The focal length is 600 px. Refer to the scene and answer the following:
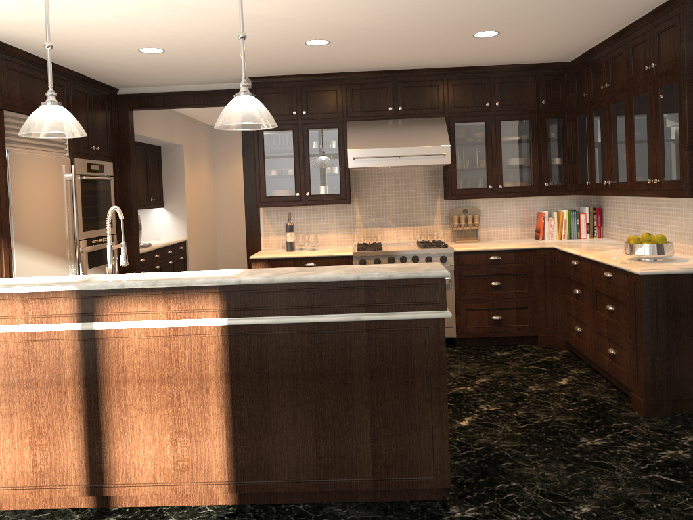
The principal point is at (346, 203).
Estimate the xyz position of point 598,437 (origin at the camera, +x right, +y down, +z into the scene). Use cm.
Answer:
(144, 134, 342)

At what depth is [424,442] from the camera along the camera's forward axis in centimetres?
273

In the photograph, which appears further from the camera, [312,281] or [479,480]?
[479,480]

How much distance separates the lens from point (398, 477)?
8.98 feet

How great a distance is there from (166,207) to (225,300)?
18.6 feet

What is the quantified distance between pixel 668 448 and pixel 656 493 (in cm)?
55

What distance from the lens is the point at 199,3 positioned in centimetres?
347

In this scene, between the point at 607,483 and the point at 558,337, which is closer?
the point at 607,483

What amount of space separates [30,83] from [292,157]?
2.28 meters

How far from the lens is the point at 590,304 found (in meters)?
4.56

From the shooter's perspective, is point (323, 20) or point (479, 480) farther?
point (323, 20)

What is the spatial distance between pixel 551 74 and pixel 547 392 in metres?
2.96

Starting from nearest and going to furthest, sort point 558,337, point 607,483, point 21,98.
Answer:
point 607,483
point 21,98
point 558,337

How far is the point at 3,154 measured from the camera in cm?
412

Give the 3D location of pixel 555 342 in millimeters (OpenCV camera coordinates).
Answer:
(1875, 1252, 5366)

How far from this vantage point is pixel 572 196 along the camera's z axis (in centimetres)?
594

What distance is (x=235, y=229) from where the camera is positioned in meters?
9.63

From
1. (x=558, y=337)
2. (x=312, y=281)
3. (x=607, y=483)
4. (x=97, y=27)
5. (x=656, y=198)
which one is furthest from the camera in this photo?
(x=558, y=337)

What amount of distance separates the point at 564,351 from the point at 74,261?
4.26 meters

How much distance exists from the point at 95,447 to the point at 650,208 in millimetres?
4287

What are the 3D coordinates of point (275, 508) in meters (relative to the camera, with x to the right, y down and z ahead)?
(-0.33, 1.42, 2.79)

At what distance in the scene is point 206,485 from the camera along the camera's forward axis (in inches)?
109

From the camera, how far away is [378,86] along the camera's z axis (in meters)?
5.68
